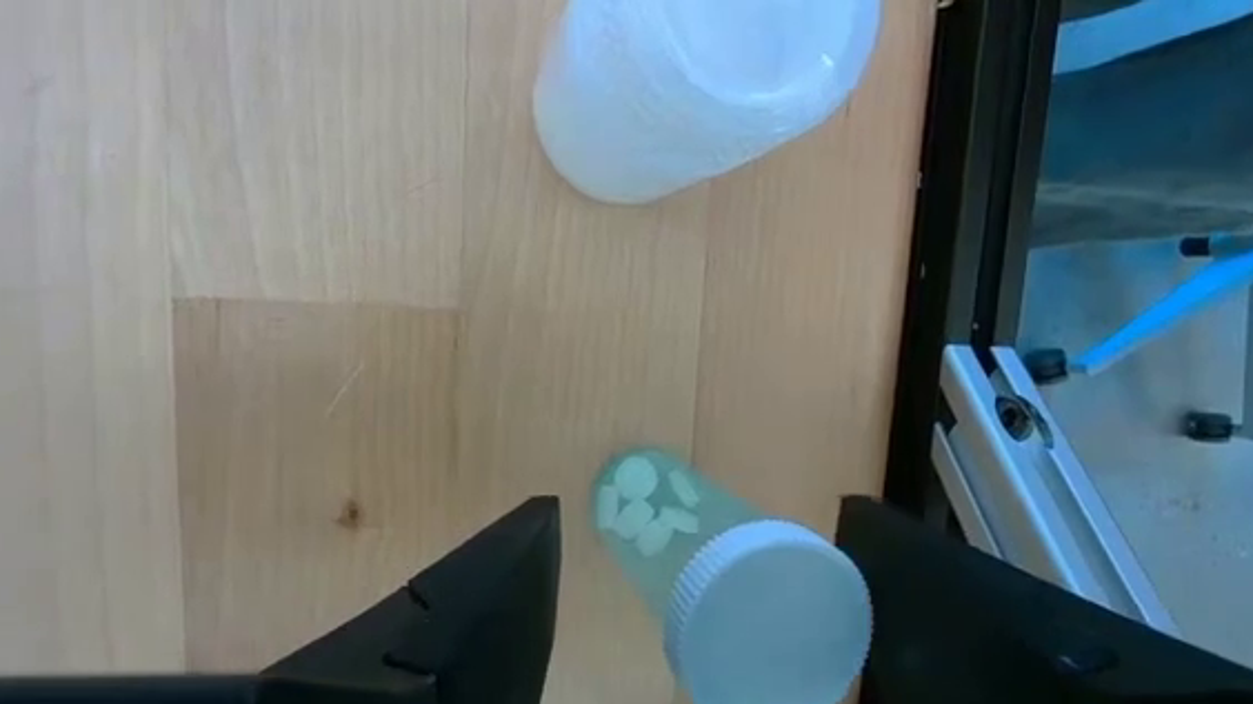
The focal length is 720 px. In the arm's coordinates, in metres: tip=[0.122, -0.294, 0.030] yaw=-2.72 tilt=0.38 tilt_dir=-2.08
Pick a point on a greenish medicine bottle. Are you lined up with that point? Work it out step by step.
Greenish medicine bottle: at (752, 591)
Spot straight below the gripper: (695, 531)
Gap right in the picture ≈ -0.001 m
Gap up in the picture ≈ -0.001 m
Picture right, in the arm's axes = (cos(yaw), sin(yaw)) = (cos(-2.72), sin(-2.72)) = (-0.912, -0.409)
Picture up, in the arm's axes = (-sin(yaw), cos(yaw)) = (0.409, -0.912)
Move = gap right × picture right + gap up × picture up = -0.001 × (-0.912, -0.409) + (-0.001) × (0.409, -0.912) = (0.001, 0.001) m
Target = tip + move = (0.122, -0.294) + (0.001, 0.001) = (0.123, -0.293) m
Length of the move = √(0.001² + 0.001²) = 0.001 m
Lined up (within 0.02 m)? 0.001 < 0.02, so yes
